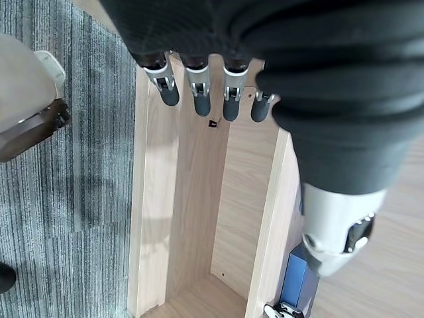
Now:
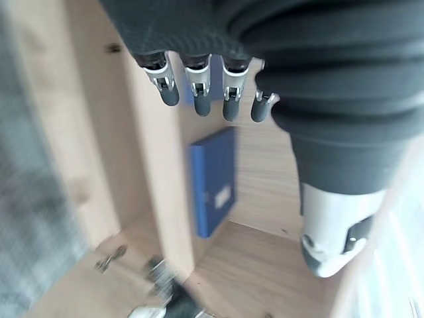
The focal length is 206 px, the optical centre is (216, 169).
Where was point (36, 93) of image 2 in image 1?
[139, 158]
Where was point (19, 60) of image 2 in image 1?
[133, 128]
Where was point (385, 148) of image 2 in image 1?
on the gripper
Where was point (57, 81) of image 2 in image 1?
[161, 149]
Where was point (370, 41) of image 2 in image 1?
on the gripper
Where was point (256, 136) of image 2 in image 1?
[370, 240]
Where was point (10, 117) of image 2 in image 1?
[111, 177]
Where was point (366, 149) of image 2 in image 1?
on the gripper
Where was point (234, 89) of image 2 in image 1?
on the gripper
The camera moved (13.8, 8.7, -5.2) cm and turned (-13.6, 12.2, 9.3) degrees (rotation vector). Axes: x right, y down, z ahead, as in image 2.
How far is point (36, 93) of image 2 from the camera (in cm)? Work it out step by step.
Same point in image 1: (139, 158)
Lens distortion: small
With the camera's turn undone = (139, 158) rotated by (13.6, -12.2, -9.3) degrees = (74, 122)
Shift in x = 74 − 36 = 38 px
Pixels from centre = 74 − 216 = -142 px
Depth = (focal length × move right − pixels from centre × move ahead) ÷ shift = (206 × 13.8 − (-142) × (-5.2)) ÷ 38 = (2842.8 − 738.4) ÷ 38 = 2104.4 ÷ 38 = 55.4 cm
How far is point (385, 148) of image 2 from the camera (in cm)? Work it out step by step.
Same point in image 1: it moves with the camera, so can't triangulate
Depth by eye ≈ 5.1 cm
